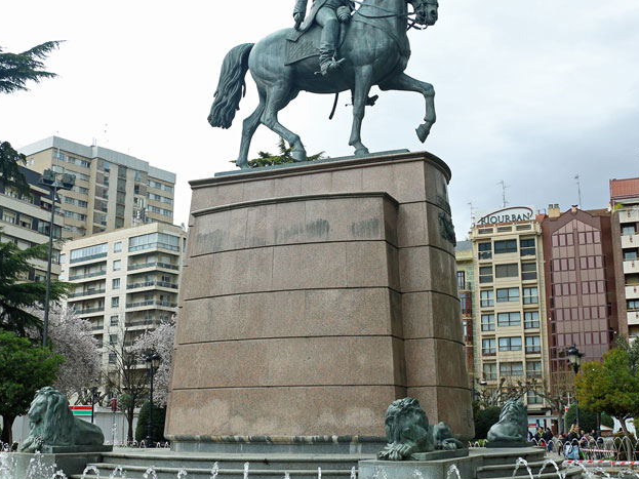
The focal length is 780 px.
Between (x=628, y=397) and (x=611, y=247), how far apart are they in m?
46.3

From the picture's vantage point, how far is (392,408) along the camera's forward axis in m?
9.59

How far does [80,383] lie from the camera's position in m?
47.6

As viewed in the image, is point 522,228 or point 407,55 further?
point 522,228

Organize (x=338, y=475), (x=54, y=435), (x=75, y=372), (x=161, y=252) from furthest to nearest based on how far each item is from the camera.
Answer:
(x=161, y=252)
(x=75, y=372)
(x=54, y=435)
(x=338, y=475)

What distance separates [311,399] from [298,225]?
2.76 metres

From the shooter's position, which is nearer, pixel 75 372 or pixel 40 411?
pixel 40 411

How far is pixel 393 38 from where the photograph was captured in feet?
44.4

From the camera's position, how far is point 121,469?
11297 millimetres

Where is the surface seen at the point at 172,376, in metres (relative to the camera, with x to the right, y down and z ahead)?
(-2.38, 2.23, 12.80)

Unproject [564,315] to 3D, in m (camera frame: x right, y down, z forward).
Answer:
(21.39, 6.62, 67.92)

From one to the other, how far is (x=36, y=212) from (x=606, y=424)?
4940 centimetres

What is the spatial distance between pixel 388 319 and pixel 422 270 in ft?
3.95

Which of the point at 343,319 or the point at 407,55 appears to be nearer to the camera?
the point at 343,319

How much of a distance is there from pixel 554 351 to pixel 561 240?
32.2 ft

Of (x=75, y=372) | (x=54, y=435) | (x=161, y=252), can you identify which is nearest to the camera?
(x=54, y=435)

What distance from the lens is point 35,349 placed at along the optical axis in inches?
1015

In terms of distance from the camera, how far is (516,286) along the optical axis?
72.0 metres

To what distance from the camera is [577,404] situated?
2872 centimetres

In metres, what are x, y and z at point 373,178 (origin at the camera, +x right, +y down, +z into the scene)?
(0.92, -1.02, 13.21)

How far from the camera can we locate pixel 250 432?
11547 mm

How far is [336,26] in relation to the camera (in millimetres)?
13527

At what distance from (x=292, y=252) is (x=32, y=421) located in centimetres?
470
